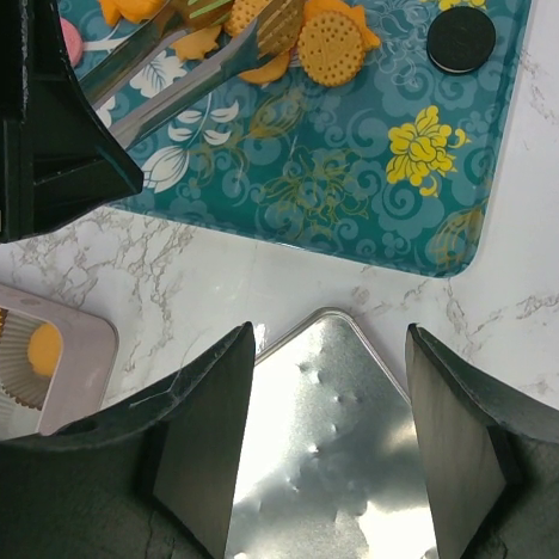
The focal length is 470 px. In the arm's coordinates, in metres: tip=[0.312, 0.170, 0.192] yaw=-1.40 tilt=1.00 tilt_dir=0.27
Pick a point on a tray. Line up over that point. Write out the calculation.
Tray: at (281, 161)
Spot straight below the gripper: (371, 336)
Offset right in the image ≈ -0.062 m
Offset up in the image ≈ 0.127 m
Image right, in the arm's axes = (cos(yaw), sin(yaw)) = (cos(-1.40), sin(-1.40)) = (0.170, -0.985)
Image up, in the arm's axes = (-sin(yaw), cos(yaw)) = (0.985, 0.170)
Move = offset right × image right + offset up × image up = -0.062 × (0.170, -0.985) + 0.127 × (0.985, 0.170) = (0.115, 0.083) m
New position = tip + move = (0.312, 0.170) + (0.115, 0.083) = (0.427, 0.253) m
Length of the move = √(0.115² + 0.083²) = 0.142 m
Lined up to begin with (within 0.02 m)? 0.142 ≥ 0.02, so no
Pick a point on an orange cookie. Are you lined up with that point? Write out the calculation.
Orange cookie: at (331, 50)
Spot straight below the gripper: (371, 336)
Offset right in the image ≈ -0.021 m
Offset up in the image ≈ 0.196 m
Image right, in the arm's axes = (cos(yaw), sin(yaw)) = (cos(-1.40), sin(-1.40)) = (0.170, -0.985)
Image up, in the arm's axes = (-sin(yaw), cos(yaw)) = (0.985, 0.170)
Move = offset right × image right + offset up × image up = -0.021 × (0.170, -0.985) + 0.196 × (0.985, 0.170) = (0.189, 0.054) m
New position = tip + move = (0.312, 0.170) + (0.189, 0.054) = (0.501, 0.224) m
Length of the move = √(0.189² + 0.054²) = 0.197 m
Lined up (within 0.02 m)? 0.197 ≥ 0.02, so no
